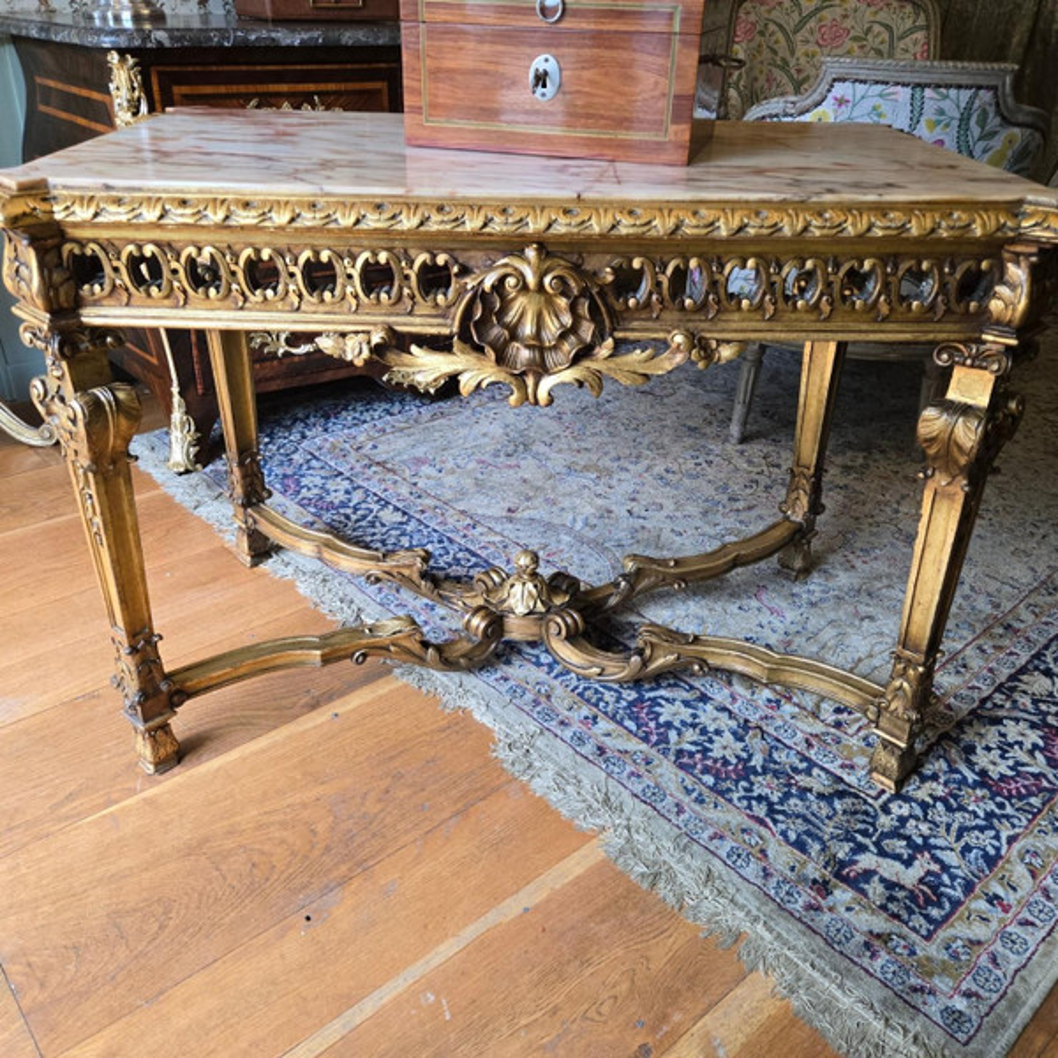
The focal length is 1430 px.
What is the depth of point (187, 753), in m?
2.085
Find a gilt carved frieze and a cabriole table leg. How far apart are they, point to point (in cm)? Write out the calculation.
Gilt carved frieze: pixel (542, 219), depth ≈ 162.9 cm
Cabriole table leg: pixel (942, 536), depth ≈ 189.8 cm
Difference in the image plane ≈ 64.5 cm
Depth difference = 189.8 - 162.9 = 26.9 cm
Straight-line distance = √(difference in the image plane² + depth difference²) = √(64.5² + 26.9²) = 69.9 cm
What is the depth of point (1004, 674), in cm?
230.7
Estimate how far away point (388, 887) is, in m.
1.866
